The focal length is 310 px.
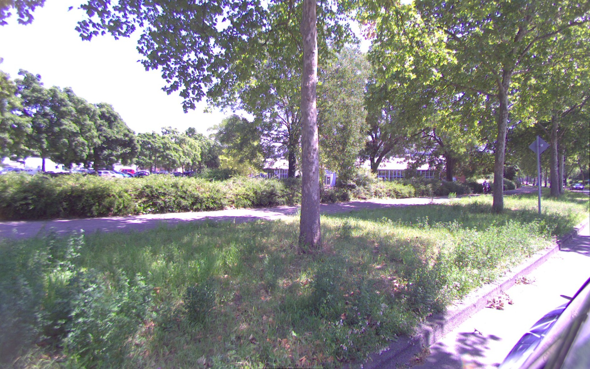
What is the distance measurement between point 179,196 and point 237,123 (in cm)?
788

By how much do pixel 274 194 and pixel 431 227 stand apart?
25.4ft

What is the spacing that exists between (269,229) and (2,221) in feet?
25.0

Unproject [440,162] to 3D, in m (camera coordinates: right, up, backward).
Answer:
(18.75, 2.22, -38.20)

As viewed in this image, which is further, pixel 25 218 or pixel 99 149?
pixel 99 149

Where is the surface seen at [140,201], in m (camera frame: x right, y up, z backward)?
(-5.17, -0.69, -10.47)

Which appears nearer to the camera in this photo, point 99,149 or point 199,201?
point 199,201

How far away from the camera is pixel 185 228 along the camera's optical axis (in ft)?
24.9

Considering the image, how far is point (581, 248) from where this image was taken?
23.4 feet

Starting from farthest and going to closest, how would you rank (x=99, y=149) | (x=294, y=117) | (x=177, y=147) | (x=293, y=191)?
(x=177, y=147) > (x=99, y=149) > (x=294, y=117) > (x=293, y=191)

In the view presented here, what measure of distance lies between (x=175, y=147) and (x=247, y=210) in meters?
48.6

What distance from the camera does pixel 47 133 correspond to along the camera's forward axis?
2959 cm

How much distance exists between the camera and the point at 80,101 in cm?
2906

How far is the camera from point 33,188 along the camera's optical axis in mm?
9038

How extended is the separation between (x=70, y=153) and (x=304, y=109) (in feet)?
107

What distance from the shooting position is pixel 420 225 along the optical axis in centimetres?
830

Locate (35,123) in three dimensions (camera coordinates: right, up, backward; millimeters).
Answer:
(-23093, 4996, -27548)

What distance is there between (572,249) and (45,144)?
34.9 meters

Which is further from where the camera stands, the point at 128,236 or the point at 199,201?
the point at 199,201

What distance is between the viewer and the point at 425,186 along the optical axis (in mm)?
24892

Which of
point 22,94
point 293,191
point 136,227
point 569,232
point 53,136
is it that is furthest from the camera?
point 53,136

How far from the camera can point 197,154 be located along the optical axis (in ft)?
239

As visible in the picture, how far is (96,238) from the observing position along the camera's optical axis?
596cm
